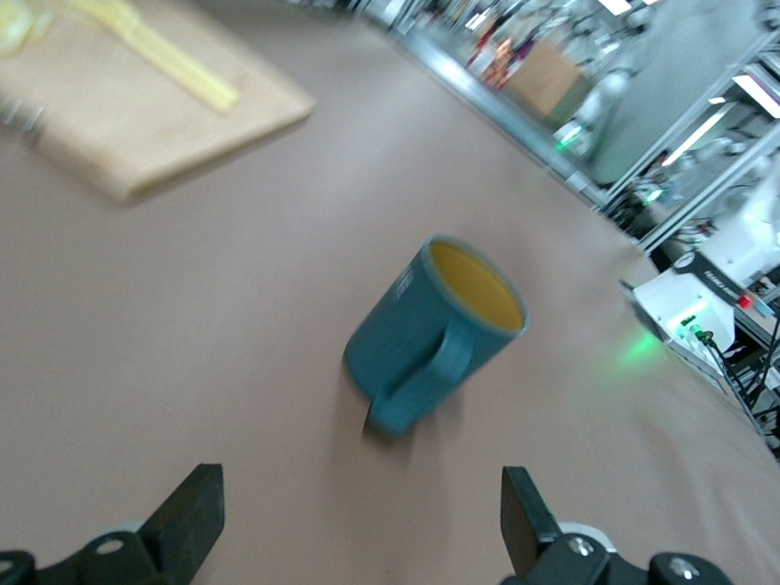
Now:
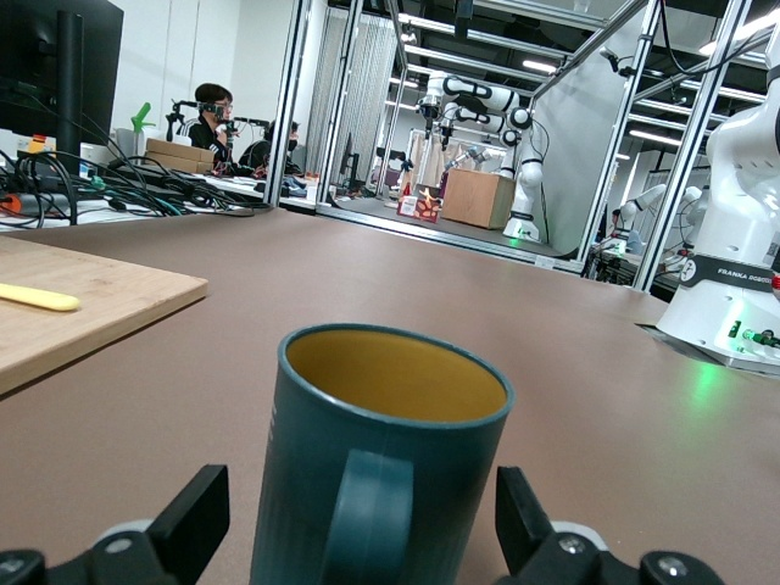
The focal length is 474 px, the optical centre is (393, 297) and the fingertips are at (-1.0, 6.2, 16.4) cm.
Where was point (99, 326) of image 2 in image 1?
[237, 135]
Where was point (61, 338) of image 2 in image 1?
[211, 142]
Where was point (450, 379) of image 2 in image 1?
[499, 294]
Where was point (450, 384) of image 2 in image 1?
[498, 297]
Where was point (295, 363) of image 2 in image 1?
[432, 254]
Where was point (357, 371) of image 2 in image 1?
[451, 268]
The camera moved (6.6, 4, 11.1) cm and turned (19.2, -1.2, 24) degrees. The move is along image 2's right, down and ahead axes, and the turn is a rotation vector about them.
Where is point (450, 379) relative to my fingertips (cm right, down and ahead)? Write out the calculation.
Same point in image 1: (499, 294)
Lens distortion: small
Corrected for the turn = (499, 294) rotated by (-19.2, 1.2, -24) degrees = (537, 406)
Disparity in x = 537 − 450 = 87 px
Pixels from centre = 537 − 393 = 144 px
Depth = (focal length × move right − pixels from centre × move ahead) / disparity = (474 × 6.6 − 144 × 11.1) / 87 = (3128.4 − 1598.4) / 87 = 1530 / 87 = 17.6 cm
Right of the camera = (x − centre x) × depth / focal length = (450 − 393) × 17.6 / 474 = 2.1 cm
Down from the camera = (y − centre y) × depth / focal length = (379 − 297) × 17.6 / 474 = 3.0 cm
From the fingertips = (right, down, depth) − fingertips = (2.1, 3.0, 17.6) − (-1.0, 6.2, 16.4) = (3.1, -3.2, 1.2) cm
Is that point where the fingertips would close? no
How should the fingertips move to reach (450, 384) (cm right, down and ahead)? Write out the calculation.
Same point in image 1: (498, 297)
Lens distortion: small
Corrected for the turn = (498, 297) rotated by (-19.2, 1.2, -24) degrees = (537, 409)
Disparity in x = 537 − 450 = 87 px
Pixels from centre = 537 − 393 = 144 px
Depth = (focal length × move right − pixels from centre × move ahead) / disparity = (474 × 6.6 − 144 × 11.1) / 87 = (3128.4 − 1598.4) / 87 = 1530 / 87 = 17.6 cm
Right of the camera = (x − centre x) × depth / focal length = (450 − 393) × 17.6 / 474 = 2.1 cm
Down from the camera = (y − centre y) × depth / focal length = (384 − 297) × 17.6 / 474 = 3.2 cm
From the fingertips = (right, down, depth) − fingertips = (2.1, 3.2, 17.6) − (-1.0, 6.2, 16.4) = (3.1, -3.0, 1.2) cm
Is that point where the fingertips would close? no
